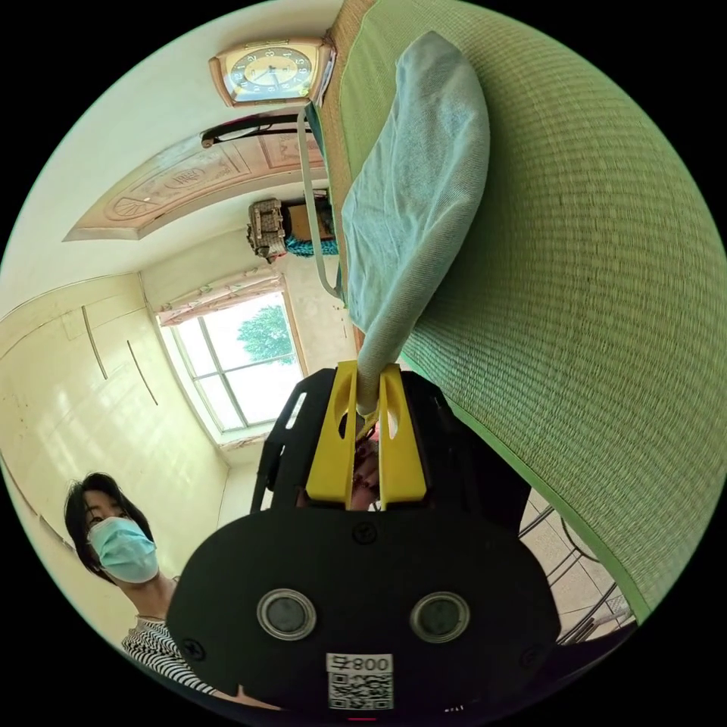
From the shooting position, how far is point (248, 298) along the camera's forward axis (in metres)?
2.514

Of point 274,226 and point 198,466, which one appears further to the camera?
point 198,466

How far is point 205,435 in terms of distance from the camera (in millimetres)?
3224

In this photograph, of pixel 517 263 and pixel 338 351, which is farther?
pixel 338 351

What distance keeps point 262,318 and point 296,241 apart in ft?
4.683

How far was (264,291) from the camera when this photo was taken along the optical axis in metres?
2.529

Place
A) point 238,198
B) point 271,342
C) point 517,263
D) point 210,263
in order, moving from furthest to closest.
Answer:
point 271,342
point 210,263
point 238,198
point 517,263

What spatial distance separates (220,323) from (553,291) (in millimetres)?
3634

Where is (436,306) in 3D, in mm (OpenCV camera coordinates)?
(84, -78, 246)

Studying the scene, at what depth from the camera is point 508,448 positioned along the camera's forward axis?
0.168 meters

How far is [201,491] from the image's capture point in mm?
2571

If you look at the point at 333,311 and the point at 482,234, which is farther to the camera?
the point at 333,311

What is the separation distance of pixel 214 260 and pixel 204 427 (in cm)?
290.7

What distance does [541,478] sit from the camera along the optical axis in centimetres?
13.0

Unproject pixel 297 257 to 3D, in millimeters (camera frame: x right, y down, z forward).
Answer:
(-917, -1483, 2497)

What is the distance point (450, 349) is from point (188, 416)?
4239 millimetres

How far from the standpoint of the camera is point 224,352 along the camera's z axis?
300.0cm

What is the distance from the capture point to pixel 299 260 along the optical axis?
252.9 cm

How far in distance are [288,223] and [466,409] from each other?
232.2cm

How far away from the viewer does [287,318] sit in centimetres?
285.8

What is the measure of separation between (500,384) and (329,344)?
3.102 meters

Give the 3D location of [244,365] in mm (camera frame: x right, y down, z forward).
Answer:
(-2027, -78, 3188)

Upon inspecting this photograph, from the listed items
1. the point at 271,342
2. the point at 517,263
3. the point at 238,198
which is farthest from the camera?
the point at 271,342
